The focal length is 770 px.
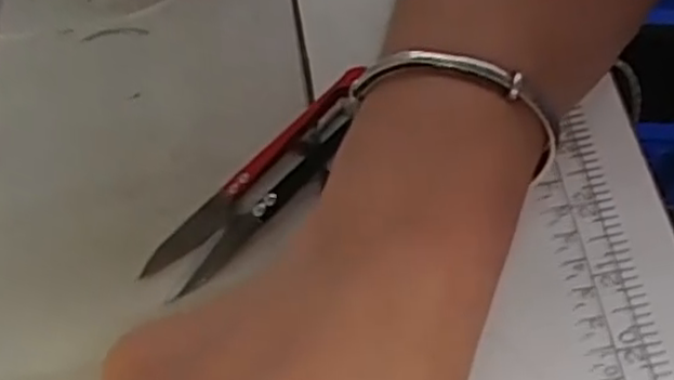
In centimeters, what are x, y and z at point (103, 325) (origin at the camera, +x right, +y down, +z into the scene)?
(-7.7, 4.5, 25.6)

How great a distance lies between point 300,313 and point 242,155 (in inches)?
4.38

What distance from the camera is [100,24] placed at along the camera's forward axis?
0.310 m

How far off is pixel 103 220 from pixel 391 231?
0.122 m

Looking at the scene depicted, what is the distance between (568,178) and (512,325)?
0.191ft

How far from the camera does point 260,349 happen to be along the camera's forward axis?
0.589 feet

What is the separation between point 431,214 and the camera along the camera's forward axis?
0.192 metres

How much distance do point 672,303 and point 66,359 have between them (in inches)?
7.78

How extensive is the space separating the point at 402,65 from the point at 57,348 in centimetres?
14.4

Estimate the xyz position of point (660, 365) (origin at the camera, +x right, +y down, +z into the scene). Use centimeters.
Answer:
(10.1, 5.5, 23.5)

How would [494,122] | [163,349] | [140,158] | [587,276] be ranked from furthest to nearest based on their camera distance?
[140,158], [587,276], [494,122], [163,349]

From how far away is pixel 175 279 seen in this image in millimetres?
261

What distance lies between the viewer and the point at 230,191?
0.896ft

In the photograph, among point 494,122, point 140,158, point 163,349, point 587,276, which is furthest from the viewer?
point 140,158

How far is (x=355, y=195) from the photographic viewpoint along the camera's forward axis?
20.3 cm

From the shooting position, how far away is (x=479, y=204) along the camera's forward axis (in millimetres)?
195

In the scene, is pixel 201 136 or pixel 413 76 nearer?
pixel 413 76

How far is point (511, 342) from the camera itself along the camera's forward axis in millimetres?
243

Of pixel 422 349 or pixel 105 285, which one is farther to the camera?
pixel 105 285

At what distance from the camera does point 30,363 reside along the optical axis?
25.1 centimetres

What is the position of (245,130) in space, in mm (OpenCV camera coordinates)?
(-35, -22, 290)

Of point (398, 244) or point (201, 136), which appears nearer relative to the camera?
point (398, 244)

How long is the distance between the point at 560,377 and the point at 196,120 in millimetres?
160
